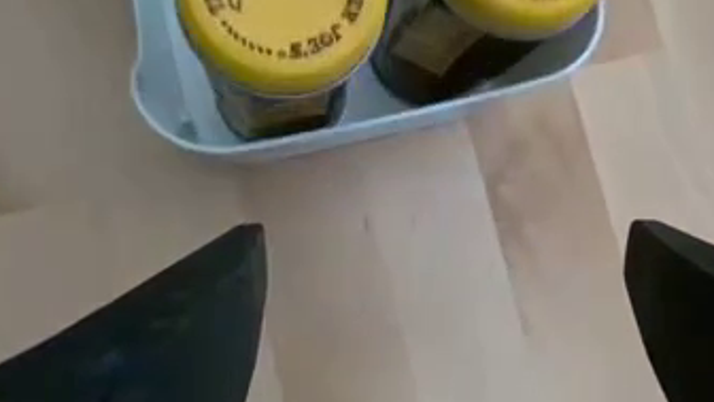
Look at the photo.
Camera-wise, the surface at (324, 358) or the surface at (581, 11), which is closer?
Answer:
the surface at (581, 11)
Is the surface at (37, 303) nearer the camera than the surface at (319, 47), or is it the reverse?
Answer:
the surface at (319, 47)
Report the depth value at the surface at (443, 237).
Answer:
26.9 centimeters
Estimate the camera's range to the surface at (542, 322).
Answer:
27.0 centimeters
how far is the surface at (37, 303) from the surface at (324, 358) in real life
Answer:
10.4 centimeters
